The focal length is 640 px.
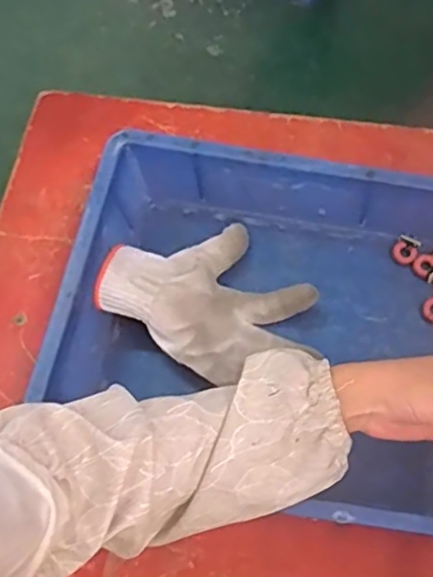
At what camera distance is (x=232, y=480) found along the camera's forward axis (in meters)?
0.398

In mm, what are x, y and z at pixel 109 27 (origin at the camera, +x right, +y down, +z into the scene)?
(-246, -631, 1746)

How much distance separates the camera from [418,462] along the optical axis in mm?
500

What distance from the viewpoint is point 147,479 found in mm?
386

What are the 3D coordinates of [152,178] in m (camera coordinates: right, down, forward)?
(-0.052, -0.095, 0.608)

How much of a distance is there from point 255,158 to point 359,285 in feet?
0.463

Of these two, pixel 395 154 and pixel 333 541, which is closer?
pixel 333 541

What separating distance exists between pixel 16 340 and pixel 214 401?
9.64 inches

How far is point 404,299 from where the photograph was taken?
55.9 cm

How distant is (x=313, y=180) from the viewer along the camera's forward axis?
1.811 feet

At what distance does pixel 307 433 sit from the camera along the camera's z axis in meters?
0.410

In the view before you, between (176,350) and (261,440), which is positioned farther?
(176,350)

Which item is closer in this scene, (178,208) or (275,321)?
(275,321)

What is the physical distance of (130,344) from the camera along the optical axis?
0.566 m

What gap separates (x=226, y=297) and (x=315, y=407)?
18.5cm

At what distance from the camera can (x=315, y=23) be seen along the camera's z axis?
167.0 cm

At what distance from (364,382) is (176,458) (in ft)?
0.424

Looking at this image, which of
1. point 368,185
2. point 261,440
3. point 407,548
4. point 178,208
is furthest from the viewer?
point 178,208

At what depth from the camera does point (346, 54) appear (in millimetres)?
1642

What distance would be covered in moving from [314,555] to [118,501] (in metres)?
0.178

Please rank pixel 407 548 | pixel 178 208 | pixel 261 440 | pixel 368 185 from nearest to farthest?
pixel 261 440 → pixel 407 548 → pixel 368 185 → pixel 178 208

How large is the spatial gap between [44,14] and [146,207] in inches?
53.13

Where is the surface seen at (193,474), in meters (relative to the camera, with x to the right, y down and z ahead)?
(-0.014, 0.117, 0.399)
